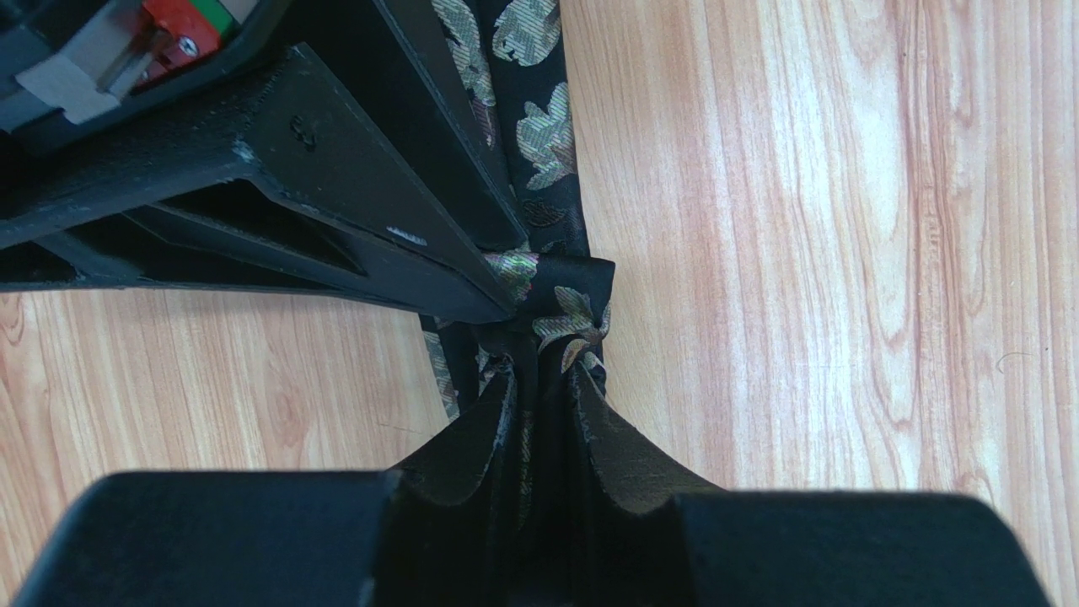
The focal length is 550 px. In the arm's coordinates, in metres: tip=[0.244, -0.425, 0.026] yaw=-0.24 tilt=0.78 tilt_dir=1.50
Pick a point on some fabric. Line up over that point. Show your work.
Fabric: pixel (503, 34)
Where the gripper would land: (544, 378)
Gap right in the image ≈ -0.014 m
Gap up in the image ≈ 0.093 m
Image right, in the arm's axes = (cos(yaw), sin(yaw)) = (cos(-0.24), sin(-0.24)) = (0.971, -0.238)
Image up, in the arm's axes = (-sin(yaw), cos(yaw)) = (0.238, 0.971)
Move = gap right × image right + gap up × image up = -0.014 × (0.971, -0.238) + 0.093 × (0.238, 0.971) = (0.009, 0.094) m
New position = tip + move = (0.244, -0.425) + (0.009, 0.094) = (0.253, -0.331) m
Distance to move = √(0.009² + 0.094²) = 0.094 m
Already lined up (within 0.02 m)? 0.094 ≥ 0.02, so no
